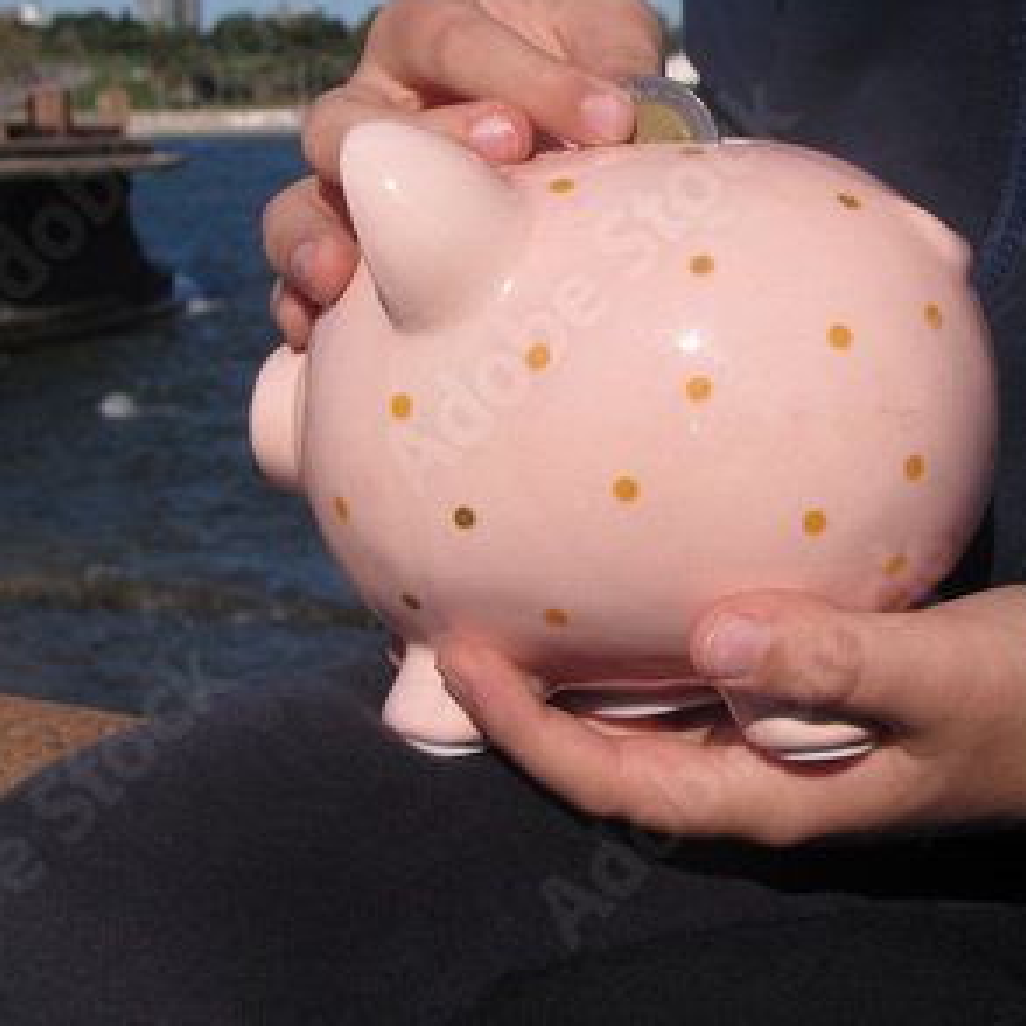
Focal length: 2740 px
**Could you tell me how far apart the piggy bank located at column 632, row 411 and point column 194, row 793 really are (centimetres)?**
16.3 cm

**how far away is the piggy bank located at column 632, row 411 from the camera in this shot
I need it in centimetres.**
59.7 cm

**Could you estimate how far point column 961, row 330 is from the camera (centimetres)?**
63.0 cm

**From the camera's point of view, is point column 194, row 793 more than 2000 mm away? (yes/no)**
no

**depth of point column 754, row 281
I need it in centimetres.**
60.4 cm

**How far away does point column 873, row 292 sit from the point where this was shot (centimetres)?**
61.3 cm

